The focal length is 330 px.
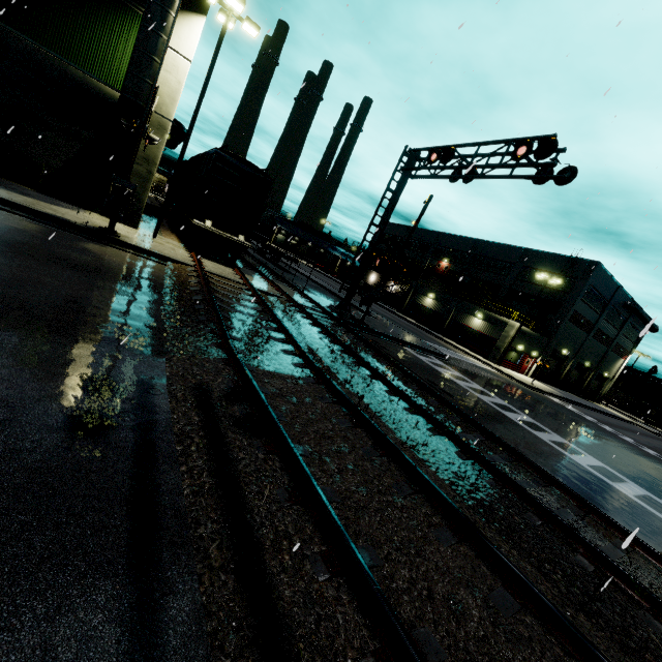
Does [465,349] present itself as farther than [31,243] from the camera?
Yes

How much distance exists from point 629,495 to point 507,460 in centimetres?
618

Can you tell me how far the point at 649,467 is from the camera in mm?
17500

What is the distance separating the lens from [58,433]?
3277mm

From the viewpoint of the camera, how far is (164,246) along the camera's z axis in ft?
47.0

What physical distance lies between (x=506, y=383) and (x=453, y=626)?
25.5 m

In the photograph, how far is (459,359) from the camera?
26.7 meters

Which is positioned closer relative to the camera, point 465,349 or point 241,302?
point 241,302

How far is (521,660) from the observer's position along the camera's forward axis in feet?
9.66

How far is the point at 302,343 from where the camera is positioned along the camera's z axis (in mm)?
10047

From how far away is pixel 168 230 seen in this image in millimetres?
20938

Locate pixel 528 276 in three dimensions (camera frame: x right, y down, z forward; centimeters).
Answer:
(2565, -707, 4309)

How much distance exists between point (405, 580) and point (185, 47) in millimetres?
18833

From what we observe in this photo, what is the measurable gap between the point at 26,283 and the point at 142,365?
10.1ft

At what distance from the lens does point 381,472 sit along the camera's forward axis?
16.3 ft

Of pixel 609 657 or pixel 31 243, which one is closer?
pixel 609 657

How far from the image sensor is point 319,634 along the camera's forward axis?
242 centimetres

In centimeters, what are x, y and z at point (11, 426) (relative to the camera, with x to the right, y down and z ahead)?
(-301, 90, 312)

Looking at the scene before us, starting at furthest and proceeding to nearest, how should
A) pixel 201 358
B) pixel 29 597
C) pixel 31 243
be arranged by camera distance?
1. pixel 31 243
2. pixel 201 358
3. pixel 29 597

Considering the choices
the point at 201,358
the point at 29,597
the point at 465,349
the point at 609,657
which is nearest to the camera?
the point at 29,597

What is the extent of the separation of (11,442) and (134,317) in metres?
4.10

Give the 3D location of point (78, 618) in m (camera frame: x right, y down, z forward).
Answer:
(-1.58, 1.79, 2.06)

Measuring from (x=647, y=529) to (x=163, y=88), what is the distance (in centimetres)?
2188
